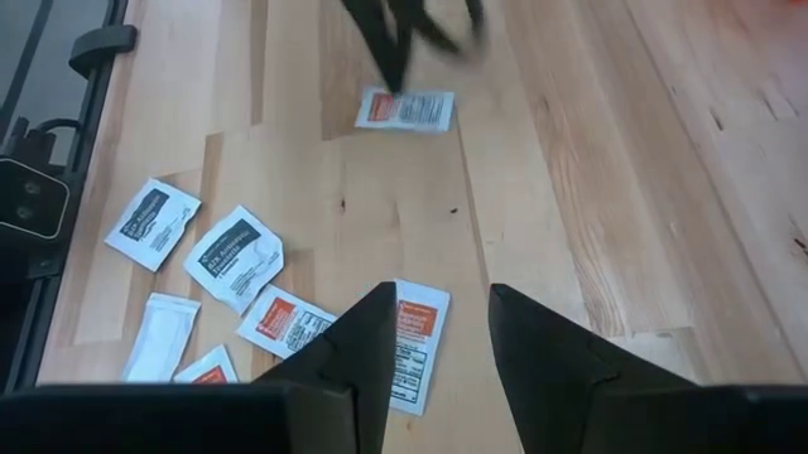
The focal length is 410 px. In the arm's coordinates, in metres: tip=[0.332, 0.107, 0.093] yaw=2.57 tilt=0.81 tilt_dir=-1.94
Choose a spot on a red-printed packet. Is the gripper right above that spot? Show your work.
Red-printed packet: pixel (414, 331)
Spot straight below the gripper: (473, 351)
Error right in the picture ≈ -0.030 m
Error up in the picture ≈ 0.011 m
Picture right, in the arm's axes = (cos(yaw), sin(yaw)) = (cos(2.57), sin(2.57)) = (-0.841, 0.541)
Picture up, in the arm's axes = (-sin(yaw), cos(yaw)) = (-0.541, -0.841)
Move = error right × picture right + error up × picture up = -0.030 × (-0.841, 0.541) + 0.011 × (-0.541, -0.841) = (0.019, -0.025) m
Goal = tip + move = (0.332, 0.107) + (0.019, -0.025) = (0.351, 0.082) m
Distance to move = √(0.019² + (-0.025)²) = 0.031 m
Lined up (within 0.02 m)? 0.031 ≥ 0.02, so no
